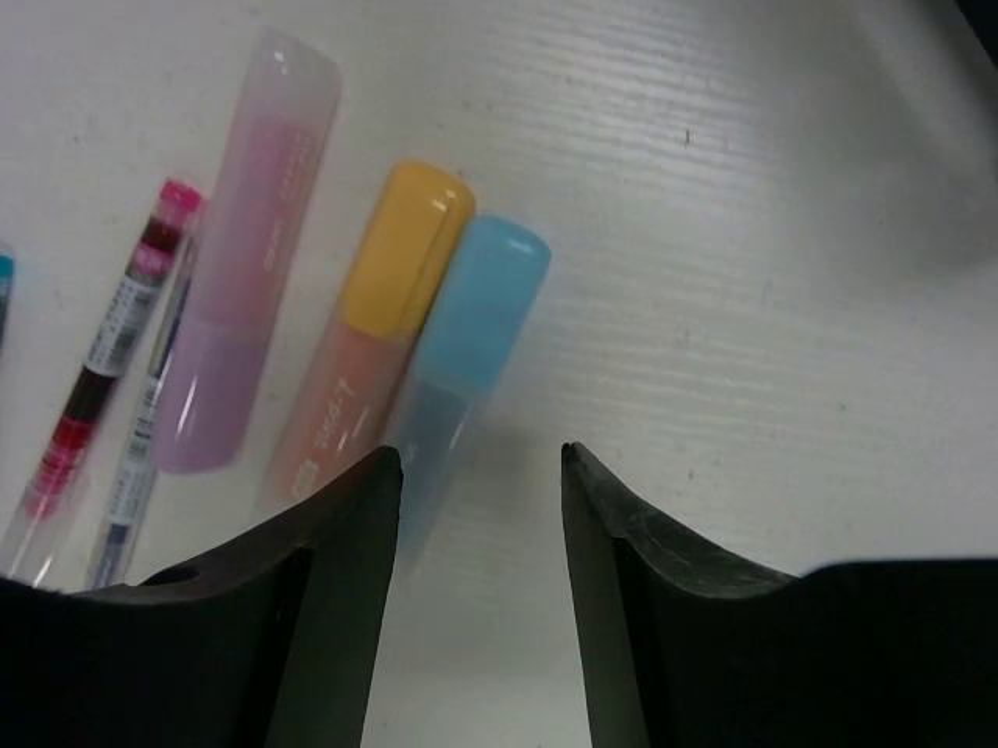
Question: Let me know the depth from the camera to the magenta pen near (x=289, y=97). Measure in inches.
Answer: 6.3

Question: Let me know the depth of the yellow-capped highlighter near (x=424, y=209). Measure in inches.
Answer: 6.0

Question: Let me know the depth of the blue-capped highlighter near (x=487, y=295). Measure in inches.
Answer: 6.2

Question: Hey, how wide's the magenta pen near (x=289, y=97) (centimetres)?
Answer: 2.3

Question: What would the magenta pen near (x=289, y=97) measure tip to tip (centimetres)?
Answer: 12.2

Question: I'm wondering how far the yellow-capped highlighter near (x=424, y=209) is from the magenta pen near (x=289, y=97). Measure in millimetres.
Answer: 49

